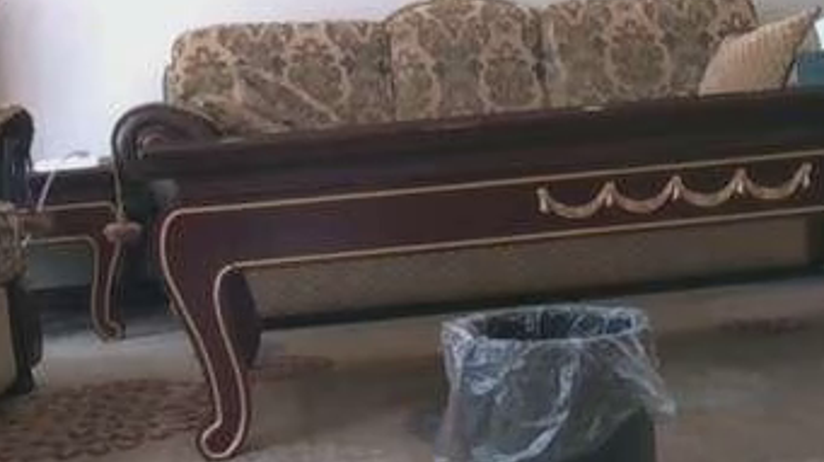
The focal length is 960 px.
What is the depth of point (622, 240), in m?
2.608
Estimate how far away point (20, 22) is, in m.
3.433
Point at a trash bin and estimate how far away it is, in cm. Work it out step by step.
Position in the image: (556, 390)
Edge pixels: (441, 439), (653, 448)
Size in pixels = sqrt((653 - 441)^2 + (448 - 439)^2) = 212 px
True size: about 22.0 cm
Distance = focal length * true size / size in pixels = 960 * 22.0 / 212 = 99.6 cm
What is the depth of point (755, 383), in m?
1.696
